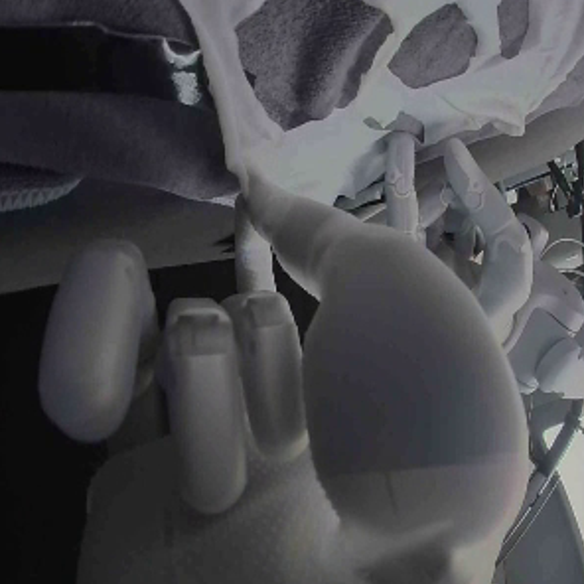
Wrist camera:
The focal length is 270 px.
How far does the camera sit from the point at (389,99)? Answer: about 4.0 in
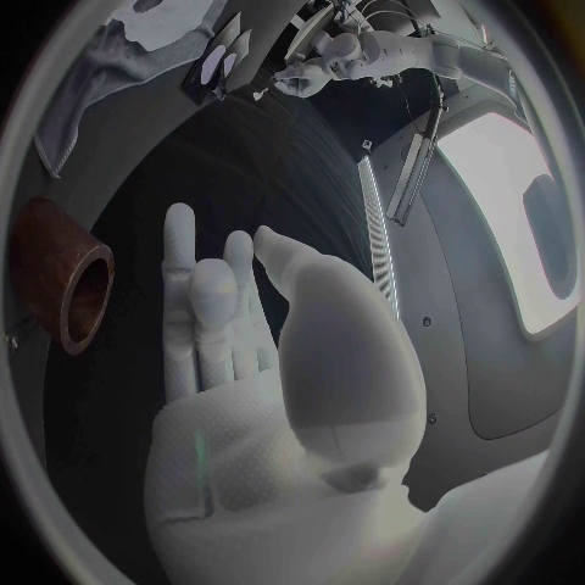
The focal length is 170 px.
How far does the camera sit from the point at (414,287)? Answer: about 48.7 in
